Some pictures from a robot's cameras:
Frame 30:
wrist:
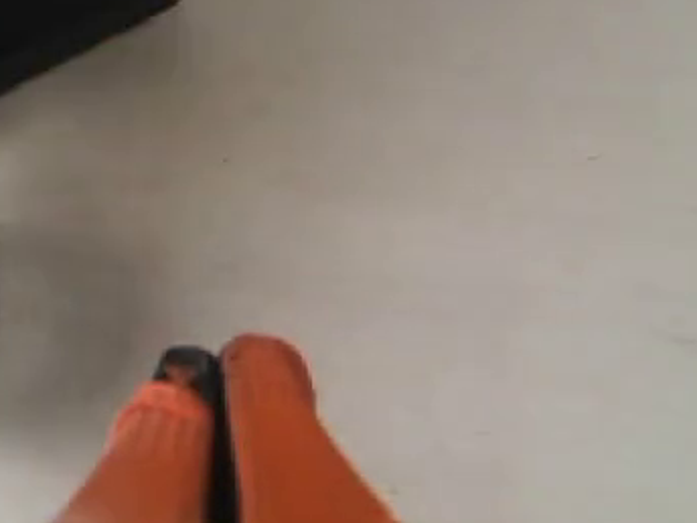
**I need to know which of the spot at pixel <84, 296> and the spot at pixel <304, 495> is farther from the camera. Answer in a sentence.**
The spot at pixel <84, 296> lies farther out.

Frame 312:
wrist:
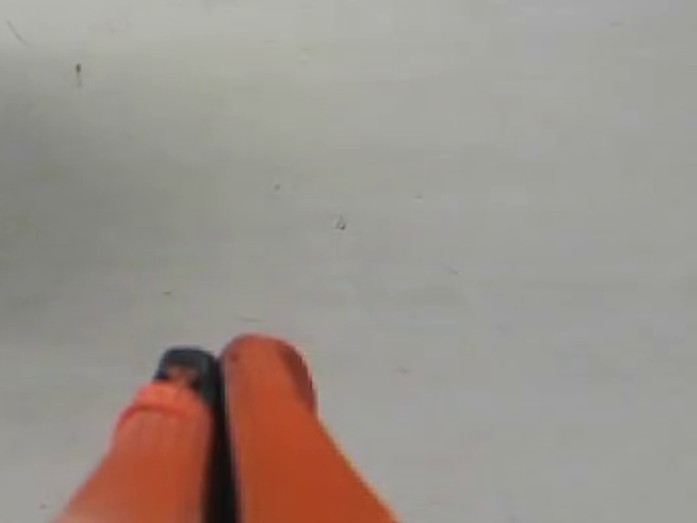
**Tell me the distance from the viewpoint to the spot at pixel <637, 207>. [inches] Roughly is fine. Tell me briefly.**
Approximately 17 inches.

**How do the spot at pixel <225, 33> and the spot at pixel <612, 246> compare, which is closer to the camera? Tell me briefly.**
the spot at pixel <612, 246>

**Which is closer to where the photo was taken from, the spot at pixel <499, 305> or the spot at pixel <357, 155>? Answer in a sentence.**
The spot at pixel <499, 305> is in front.

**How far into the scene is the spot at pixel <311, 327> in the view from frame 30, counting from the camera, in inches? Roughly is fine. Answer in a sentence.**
The depth is 13 inches.

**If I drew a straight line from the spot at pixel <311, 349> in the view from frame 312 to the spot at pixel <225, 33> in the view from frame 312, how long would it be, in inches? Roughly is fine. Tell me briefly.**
roughly 9 inches

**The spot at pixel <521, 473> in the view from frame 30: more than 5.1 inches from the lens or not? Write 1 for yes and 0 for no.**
1

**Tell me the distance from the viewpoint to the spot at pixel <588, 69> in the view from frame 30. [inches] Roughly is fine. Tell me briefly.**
Approximately 14 inches.

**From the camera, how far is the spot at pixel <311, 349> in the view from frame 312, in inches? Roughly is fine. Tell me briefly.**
Roughly 14 inches.

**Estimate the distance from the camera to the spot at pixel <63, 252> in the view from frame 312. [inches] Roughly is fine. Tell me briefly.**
Maybe 16 inches.

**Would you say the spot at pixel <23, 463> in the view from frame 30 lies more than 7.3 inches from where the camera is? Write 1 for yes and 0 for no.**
1

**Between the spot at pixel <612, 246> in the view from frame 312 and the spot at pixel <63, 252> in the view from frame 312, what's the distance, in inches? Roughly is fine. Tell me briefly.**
Straight line: 9 inches.

